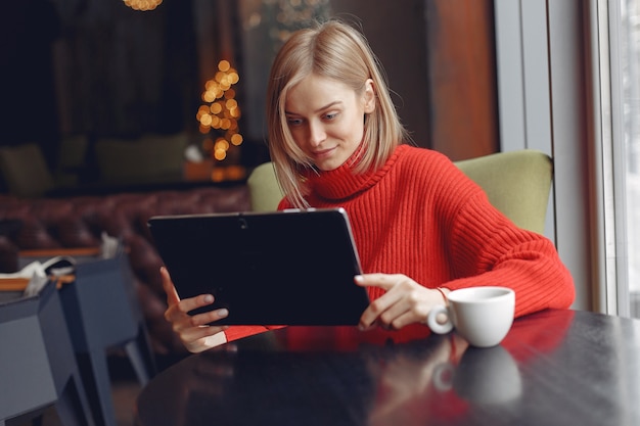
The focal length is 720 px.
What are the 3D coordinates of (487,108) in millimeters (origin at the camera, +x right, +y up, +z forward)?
(488, 305, 2115)

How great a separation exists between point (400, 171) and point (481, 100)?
0.82 m

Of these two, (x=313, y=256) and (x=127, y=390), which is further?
(x=127, y=390)

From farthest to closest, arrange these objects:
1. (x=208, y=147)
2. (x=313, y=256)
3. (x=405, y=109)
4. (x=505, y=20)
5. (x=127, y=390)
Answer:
1. (x=208, y=147)
2. (x=127, y=390)
3. (x=405, y=109)
4. (x=505, y=20)
5. (x=313, y=256)

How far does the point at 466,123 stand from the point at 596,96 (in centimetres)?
56

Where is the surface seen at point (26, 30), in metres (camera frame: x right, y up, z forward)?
(-3.18, 1.98, 7.84)

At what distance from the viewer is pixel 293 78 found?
1281mm

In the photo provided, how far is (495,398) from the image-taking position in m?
0.73

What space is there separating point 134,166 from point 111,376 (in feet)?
12.1

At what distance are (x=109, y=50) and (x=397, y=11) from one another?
6157mm

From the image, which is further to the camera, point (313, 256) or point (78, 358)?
point (78, 358)

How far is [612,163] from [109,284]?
64.1 inches

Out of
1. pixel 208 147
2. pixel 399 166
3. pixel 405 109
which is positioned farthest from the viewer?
pixel 208 147

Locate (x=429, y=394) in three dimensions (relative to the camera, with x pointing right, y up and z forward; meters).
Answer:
(0.12, -0.19, 0.77)

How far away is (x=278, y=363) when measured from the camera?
3.08 feet

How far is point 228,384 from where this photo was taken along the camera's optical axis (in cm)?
87

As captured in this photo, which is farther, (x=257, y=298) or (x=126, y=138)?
(x=126, y=138)

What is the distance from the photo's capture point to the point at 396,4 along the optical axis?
2512 millimetres

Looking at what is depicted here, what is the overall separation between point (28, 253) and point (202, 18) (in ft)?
18.4

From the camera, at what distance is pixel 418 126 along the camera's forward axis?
7.93 feet

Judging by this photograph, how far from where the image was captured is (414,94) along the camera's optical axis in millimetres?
2418

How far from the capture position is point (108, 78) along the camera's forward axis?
8.05m

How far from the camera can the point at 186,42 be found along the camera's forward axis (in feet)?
26.7
